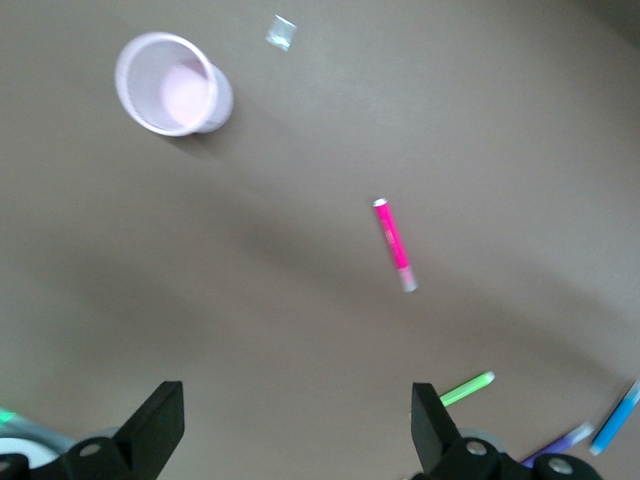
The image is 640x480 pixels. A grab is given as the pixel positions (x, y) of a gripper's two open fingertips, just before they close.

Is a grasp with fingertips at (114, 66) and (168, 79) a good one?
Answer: Yes

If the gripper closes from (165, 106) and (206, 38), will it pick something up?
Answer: Yes

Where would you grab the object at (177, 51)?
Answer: [[168, 105], [188, 21]]

